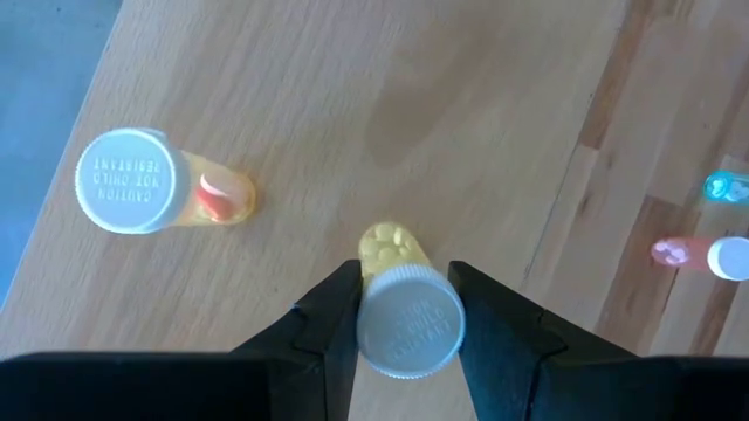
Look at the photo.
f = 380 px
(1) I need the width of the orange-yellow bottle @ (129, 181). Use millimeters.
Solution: ~23 millimeters
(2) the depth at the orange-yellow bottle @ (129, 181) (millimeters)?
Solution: ~91 millimeters
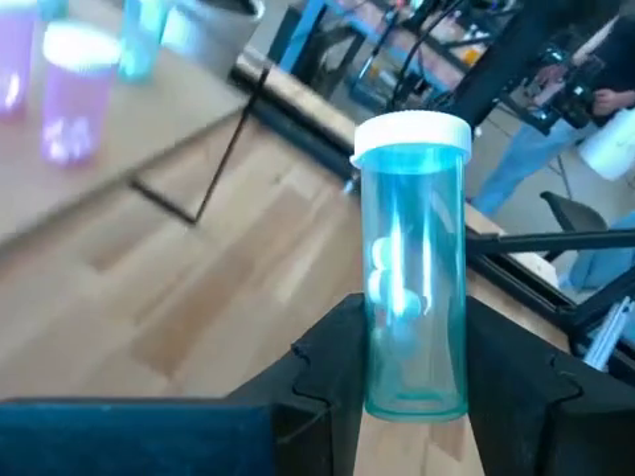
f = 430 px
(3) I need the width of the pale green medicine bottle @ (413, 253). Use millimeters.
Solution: ~23 millimeters
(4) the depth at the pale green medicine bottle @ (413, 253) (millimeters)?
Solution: ~93 millimeters
